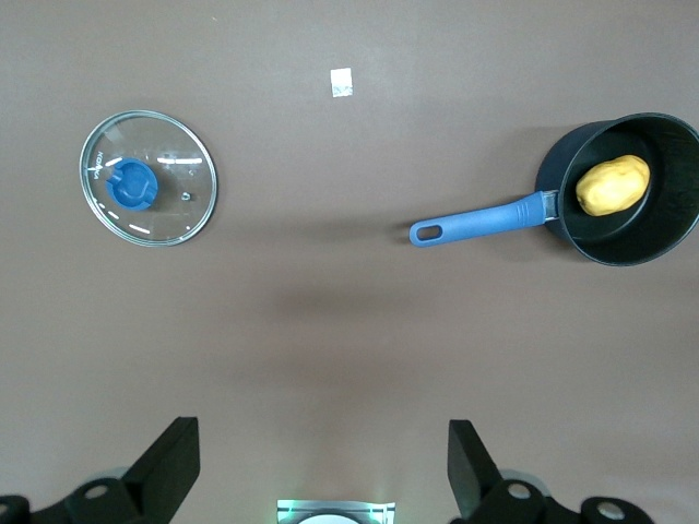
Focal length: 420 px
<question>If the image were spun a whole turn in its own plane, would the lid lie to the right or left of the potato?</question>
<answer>Left.</answer>
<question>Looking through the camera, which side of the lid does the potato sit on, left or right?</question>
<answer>Right.</answer>
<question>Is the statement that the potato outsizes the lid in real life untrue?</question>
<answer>Yes.</answer>
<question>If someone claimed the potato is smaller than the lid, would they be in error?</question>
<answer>No.</answer>
